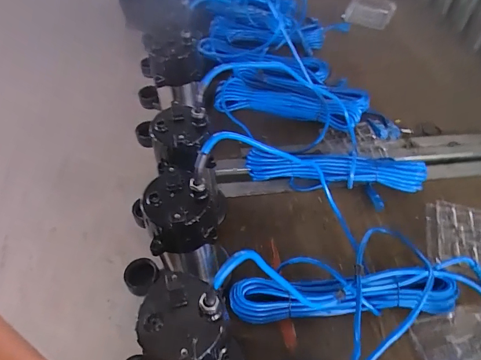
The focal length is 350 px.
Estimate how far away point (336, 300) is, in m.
0.518
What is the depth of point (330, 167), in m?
0.690
